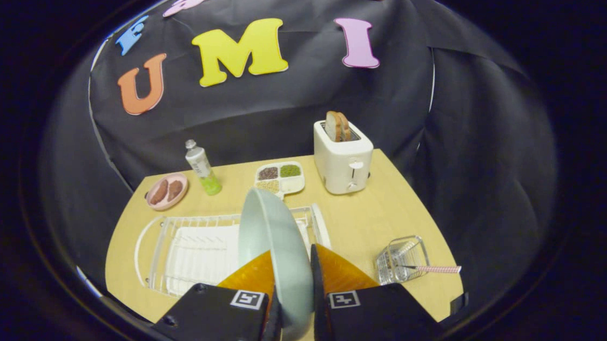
Looking at the white toaster at (343,162) and point (256,155), the camera sits closer to the white toaster at (343,162).
In camera coordinates, the wooden table at (372,221) has a depth of 15.9 in.
Along the camera's viewing axis, point (352,176) is 17.8 in out.
The camera is separated from the pale grey-green plate at (275,248) by 3.6 in.
